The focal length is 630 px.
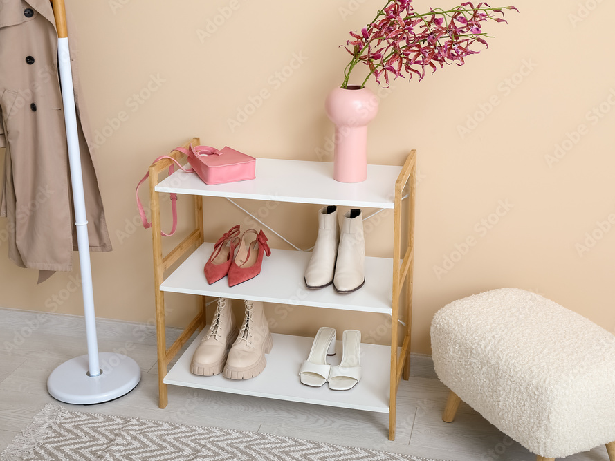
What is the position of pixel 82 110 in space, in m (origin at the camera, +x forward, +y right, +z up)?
(2.03, -0.72, 0.38)

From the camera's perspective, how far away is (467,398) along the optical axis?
73.9 inches

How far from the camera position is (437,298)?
7.24ft

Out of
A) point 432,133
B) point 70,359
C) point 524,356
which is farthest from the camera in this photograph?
point 70,359

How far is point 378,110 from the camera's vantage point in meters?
2.03

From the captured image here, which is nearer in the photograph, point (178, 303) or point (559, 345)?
point (559, 345)

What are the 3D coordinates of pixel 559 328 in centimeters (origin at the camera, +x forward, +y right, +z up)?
(181, 72, -28)

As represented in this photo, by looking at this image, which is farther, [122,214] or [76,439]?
[122,214]

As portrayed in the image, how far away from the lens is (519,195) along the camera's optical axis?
6.65ft

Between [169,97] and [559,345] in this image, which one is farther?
[169,97]

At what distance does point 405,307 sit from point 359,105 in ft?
2.55

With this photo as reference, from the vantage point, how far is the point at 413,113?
2.01m

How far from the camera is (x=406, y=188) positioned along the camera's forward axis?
210 cm

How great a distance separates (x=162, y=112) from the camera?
86.1 inches

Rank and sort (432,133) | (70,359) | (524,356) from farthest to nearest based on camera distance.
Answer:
1. (70,359)
2. (432,133)
3. (524,356)

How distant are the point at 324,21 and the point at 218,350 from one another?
1119 millimetres

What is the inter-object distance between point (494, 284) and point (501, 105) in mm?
600

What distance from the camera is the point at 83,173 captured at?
84.3 inches

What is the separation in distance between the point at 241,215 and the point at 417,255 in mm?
637

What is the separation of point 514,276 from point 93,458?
56.9 inches

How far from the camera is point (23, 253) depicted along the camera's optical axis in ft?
7.07

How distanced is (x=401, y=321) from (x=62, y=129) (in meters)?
1.31

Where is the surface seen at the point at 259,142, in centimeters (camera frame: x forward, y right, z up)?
(215, -16, 30)
